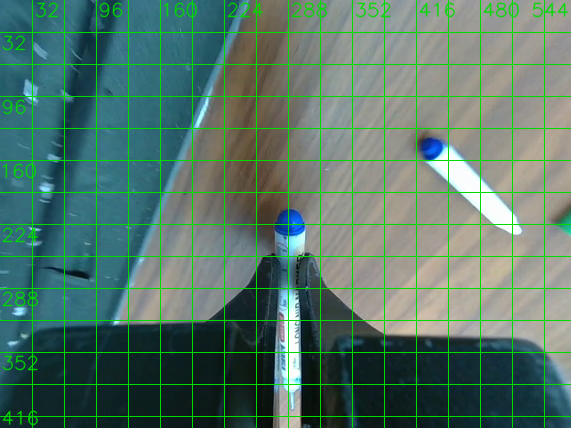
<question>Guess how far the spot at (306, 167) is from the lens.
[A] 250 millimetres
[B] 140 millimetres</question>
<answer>B</answer>
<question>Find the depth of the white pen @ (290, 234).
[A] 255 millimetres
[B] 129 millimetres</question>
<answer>B</answer>
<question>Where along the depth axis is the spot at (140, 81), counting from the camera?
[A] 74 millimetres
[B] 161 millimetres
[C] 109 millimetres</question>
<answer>C</answer>
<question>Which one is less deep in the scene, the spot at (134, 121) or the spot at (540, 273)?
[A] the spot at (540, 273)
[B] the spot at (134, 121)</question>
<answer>B</answer>
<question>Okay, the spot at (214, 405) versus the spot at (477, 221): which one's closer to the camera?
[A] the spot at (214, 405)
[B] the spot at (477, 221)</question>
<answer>A</answer>
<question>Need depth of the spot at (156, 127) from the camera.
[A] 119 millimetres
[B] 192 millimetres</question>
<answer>A</answer>
